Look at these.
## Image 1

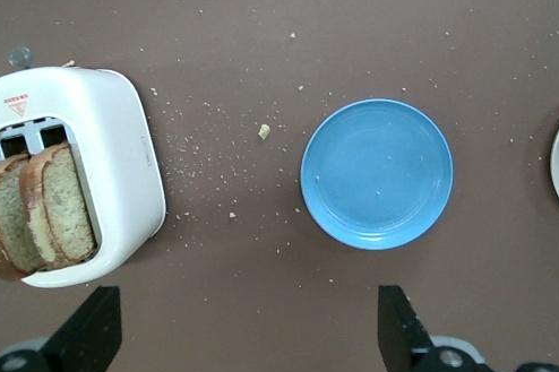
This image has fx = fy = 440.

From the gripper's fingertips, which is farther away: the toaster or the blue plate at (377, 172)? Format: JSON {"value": "blue plate"}
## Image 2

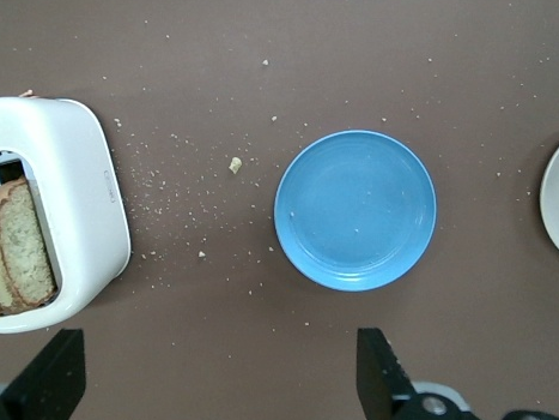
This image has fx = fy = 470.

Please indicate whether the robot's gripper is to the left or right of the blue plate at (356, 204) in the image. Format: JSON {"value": "left"}
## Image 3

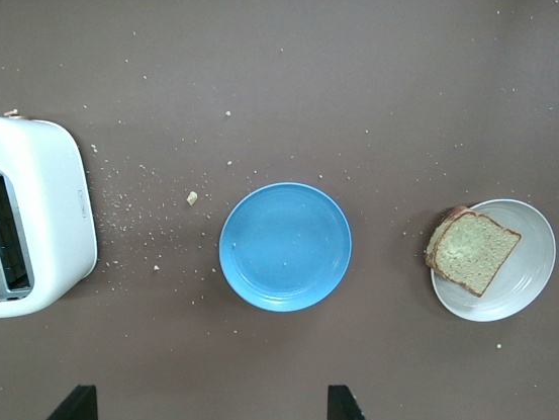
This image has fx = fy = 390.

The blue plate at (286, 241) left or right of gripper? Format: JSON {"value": "right"}
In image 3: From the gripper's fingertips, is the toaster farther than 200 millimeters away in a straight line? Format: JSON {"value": true}
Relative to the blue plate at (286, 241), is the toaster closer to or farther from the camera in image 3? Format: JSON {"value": "closer"}
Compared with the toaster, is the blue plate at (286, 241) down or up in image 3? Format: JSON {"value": "down"}
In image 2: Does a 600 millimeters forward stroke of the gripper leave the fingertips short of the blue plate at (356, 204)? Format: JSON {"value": false}
